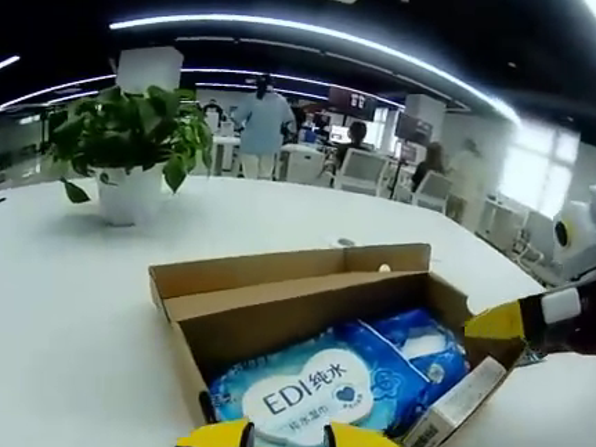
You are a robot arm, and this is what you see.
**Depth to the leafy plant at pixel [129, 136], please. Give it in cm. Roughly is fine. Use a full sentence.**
Along the camera's viewing axis, the leafy plant at pixel [129, 136] is 43 centimeters out.

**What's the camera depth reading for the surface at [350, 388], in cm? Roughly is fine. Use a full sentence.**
The camera's distance to the surface at [350, 388] comes out to 20 centimeters.

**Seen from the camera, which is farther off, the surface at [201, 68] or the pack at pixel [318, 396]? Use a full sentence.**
Of the surface at [201, 68] and the pack at pixel [318, 396], the one farther from the camera is the surface at [201, 68].

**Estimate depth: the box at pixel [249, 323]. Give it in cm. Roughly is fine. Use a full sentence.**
The distance between the lens and the box at pixel [249, 323] is 21 centimeters.

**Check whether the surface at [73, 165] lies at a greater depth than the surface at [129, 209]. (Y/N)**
N

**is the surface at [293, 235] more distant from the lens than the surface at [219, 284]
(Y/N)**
Y

